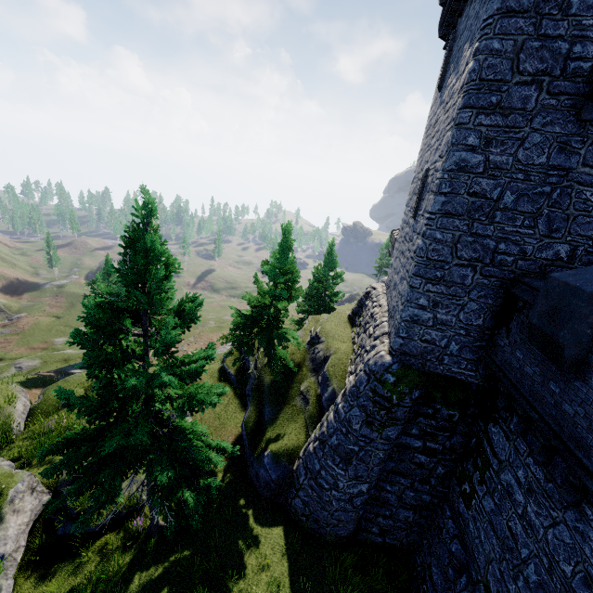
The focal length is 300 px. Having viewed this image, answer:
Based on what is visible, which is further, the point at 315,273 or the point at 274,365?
the point at 315,273

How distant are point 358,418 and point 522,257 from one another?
7556mm

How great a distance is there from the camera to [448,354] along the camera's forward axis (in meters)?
10.4

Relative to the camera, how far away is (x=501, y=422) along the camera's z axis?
921cm

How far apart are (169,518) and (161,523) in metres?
3.71

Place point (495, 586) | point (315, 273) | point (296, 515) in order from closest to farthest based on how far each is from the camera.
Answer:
point (495, 586)
point (296, 515)
point (315, 273)

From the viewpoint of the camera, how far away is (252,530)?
1202 centimetres

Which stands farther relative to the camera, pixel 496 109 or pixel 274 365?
pixel 274 365

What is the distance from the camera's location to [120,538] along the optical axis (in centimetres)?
1131

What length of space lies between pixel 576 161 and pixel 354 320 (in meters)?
14.1

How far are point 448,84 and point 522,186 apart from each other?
5.92 meters

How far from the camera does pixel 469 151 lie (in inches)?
336

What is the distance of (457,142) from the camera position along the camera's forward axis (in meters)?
8.62

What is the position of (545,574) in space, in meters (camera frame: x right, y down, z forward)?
(5.60, 6.27, 6.70)

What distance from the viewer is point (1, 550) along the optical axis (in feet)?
31.6

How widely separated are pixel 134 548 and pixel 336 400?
9.38 metres

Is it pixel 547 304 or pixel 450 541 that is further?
pixel 450 541

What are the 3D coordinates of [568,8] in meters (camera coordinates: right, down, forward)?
(6.58, -6.95, 7.19)

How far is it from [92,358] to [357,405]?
8683 mm

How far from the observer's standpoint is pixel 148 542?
447 inches

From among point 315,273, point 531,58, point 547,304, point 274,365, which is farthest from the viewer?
point 315,273

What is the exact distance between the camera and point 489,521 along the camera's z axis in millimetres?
8891

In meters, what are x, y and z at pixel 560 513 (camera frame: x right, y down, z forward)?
(5.87, 4.84, 6.63)
